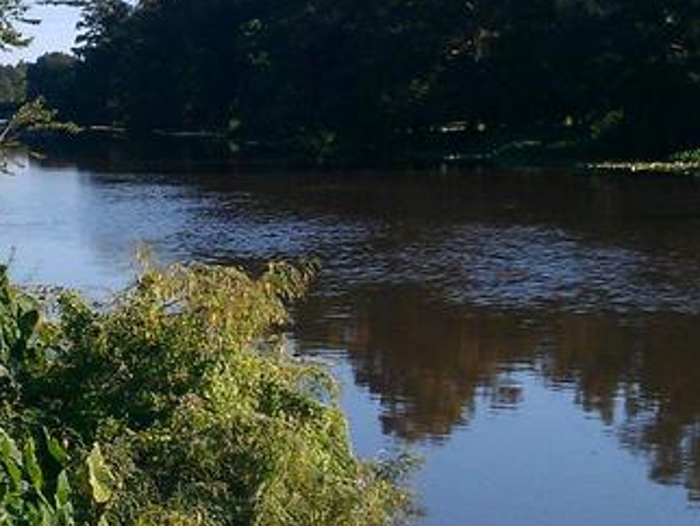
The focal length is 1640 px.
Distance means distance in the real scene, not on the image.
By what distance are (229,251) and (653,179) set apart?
20972 millimetres

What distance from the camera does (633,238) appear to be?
31.6 m

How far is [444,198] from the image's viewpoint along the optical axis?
41.7m

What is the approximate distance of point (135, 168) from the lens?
189 feet

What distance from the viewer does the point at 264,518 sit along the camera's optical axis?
10.7 meters

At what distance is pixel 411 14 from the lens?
6461 cm

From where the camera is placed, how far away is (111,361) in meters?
11.6

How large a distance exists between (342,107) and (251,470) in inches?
2291

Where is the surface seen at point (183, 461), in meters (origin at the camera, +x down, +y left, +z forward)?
(1.31, 1.10, 10.83)

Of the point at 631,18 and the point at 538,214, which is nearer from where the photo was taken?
the point at 538,214

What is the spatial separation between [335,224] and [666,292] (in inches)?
458

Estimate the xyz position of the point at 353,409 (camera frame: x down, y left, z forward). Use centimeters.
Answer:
(144, -3, 1622)

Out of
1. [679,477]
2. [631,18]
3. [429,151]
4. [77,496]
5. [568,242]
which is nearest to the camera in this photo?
[77,496]

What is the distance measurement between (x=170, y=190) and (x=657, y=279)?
2230 centimetres

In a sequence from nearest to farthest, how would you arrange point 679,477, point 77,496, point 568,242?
point 77,496 < point 679,477 < point 568,242

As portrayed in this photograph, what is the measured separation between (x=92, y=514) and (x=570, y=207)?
97.0ft

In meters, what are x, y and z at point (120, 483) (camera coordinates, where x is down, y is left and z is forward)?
(1.40, 1.45, 10.36)

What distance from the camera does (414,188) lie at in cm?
4559

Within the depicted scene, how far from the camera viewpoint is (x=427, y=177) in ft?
165

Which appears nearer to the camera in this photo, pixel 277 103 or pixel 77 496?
pixel 77 496

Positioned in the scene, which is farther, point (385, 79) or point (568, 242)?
point (385, 79)

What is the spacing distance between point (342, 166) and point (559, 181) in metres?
11.0

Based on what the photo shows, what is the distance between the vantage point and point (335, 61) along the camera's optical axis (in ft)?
232
